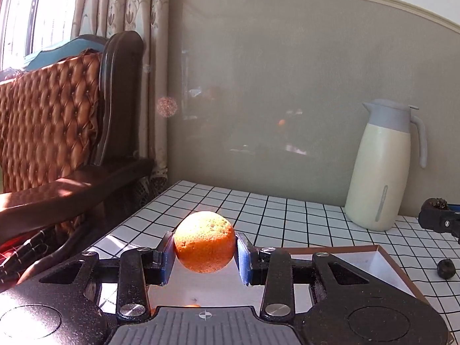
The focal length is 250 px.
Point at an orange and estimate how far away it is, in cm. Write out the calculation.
Position in the image: (204, 237)
Edge pixels: (200, 211), (209, 272)
Span in the image = √((209 − 200)² + (272 − 211)²) = 62 px
Physical span ≈ 3.5 cm
Distance from the camera = focal length × physical span ÷ span in the image = 250 × 3.5 ÷ 62 = 14.1 cm
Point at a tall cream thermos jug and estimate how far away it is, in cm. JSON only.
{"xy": [379, 178], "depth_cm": 40.3}
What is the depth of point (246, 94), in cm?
58.7
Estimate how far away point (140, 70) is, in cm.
59.2
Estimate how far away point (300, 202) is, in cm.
56.8
